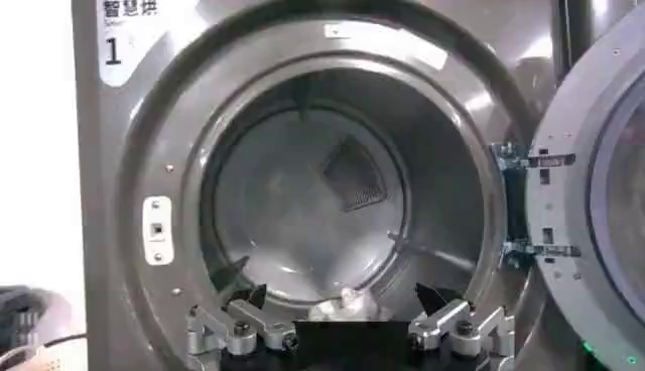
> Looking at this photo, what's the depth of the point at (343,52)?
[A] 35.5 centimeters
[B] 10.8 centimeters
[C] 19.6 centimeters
C
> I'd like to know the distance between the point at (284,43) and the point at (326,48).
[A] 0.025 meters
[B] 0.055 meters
A
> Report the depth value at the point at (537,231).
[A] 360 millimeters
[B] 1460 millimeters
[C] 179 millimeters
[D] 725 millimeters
C
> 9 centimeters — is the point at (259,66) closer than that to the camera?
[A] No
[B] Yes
A
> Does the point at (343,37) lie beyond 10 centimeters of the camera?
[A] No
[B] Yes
B
